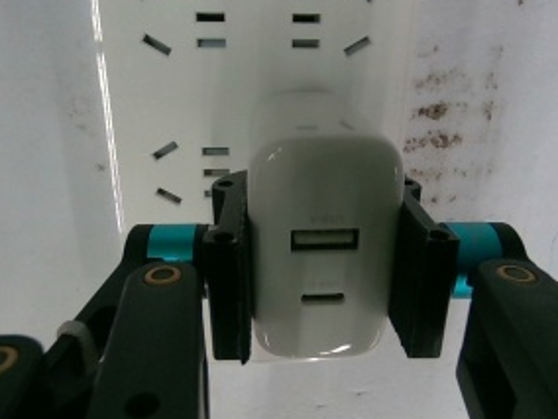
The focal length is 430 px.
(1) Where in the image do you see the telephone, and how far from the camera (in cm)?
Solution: I'd need a view that shows the telephone, and this one doesn't.
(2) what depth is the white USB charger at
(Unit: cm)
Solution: 9.1 cm
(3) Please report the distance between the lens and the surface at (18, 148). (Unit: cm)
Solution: 14.4 cm
